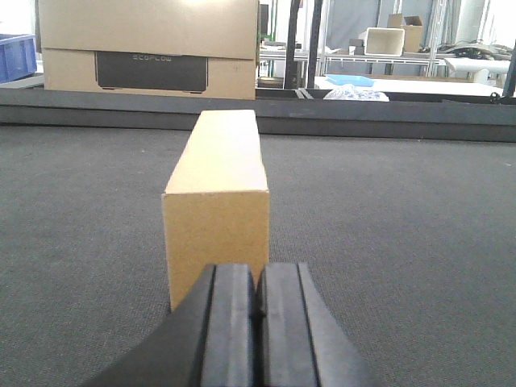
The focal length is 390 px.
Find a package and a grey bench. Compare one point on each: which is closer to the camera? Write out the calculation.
Package: pixel (218, 202), depth ≈ 20.4 cm
Grey bench: pixel (403, 234), depth ≈ 48.7 cm
Compare the depths: 20.4 < 48.7
Answer: package
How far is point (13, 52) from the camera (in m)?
1.599
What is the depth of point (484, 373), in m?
0.289
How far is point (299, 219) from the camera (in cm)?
51.1
